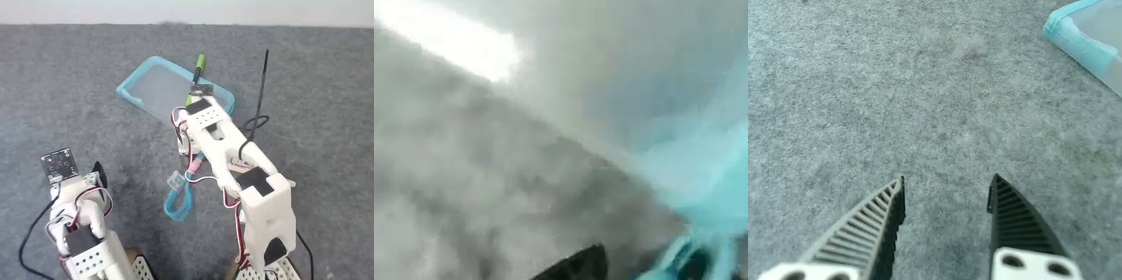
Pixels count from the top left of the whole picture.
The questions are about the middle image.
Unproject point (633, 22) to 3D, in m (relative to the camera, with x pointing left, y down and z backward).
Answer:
(-0.011, -0.019, -0.103)

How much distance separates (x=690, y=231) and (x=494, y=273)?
0.039 m

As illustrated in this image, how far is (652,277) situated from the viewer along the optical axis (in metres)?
0.112

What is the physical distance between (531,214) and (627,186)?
0.019 m

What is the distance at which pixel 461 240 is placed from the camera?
0.412ft

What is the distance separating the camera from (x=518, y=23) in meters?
0.106

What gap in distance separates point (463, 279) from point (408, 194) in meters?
0.020

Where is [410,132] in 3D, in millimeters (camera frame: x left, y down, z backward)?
(25, -1, -117)

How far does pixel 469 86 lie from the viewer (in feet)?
0.367

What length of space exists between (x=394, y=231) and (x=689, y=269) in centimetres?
5.5

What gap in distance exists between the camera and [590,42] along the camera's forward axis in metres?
0.105

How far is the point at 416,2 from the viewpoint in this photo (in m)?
0.107

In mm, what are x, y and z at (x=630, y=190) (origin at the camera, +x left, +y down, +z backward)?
(-12, 9, -116)

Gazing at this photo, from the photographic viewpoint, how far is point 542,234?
122 mm

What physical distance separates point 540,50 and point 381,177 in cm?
3.8

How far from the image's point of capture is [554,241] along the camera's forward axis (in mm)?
123

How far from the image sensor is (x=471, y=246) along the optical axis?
12.6cm
